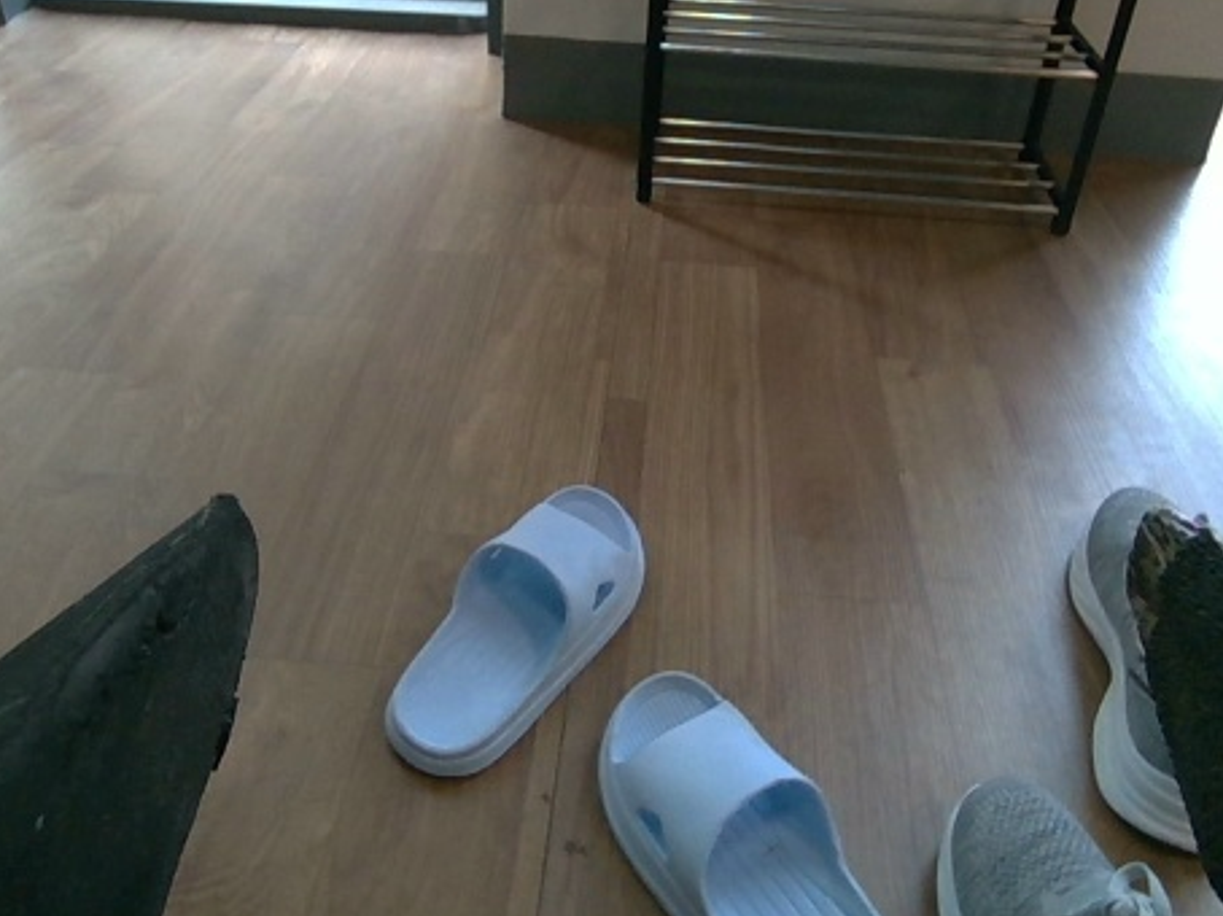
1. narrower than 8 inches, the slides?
Yes
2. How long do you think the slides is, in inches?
About 8.6 inches
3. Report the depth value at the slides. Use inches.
About 26.6 inches
